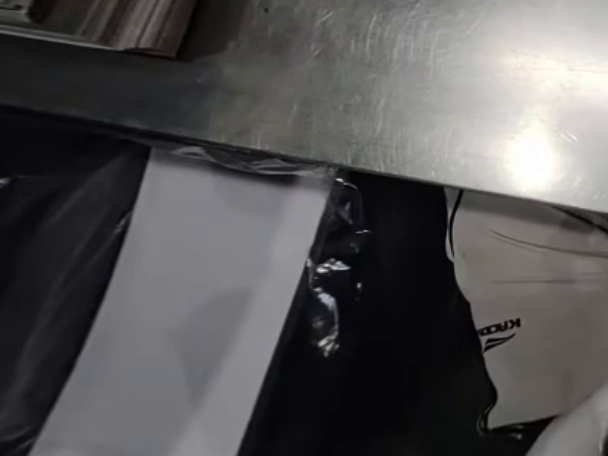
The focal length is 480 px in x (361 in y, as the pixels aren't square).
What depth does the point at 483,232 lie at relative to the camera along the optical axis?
42.7cm

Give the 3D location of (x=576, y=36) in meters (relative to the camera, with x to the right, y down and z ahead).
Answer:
(0.109, -0.129, 0.230)

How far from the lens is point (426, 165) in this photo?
29.4cm

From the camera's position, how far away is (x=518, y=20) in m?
0.249

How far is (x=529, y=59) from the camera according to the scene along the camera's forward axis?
0.249 metres

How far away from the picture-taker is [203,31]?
1.196 ft

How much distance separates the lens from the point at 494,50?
26.1 cm

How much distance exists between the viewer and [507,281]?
41.7 cm

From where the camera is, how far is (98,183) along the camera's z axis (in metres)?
0.800

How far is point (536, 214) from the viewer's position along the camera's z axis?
0.403 meters

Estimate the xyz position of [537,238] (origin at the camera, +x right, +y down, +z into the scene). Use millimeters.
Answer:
(148, 25, 400)
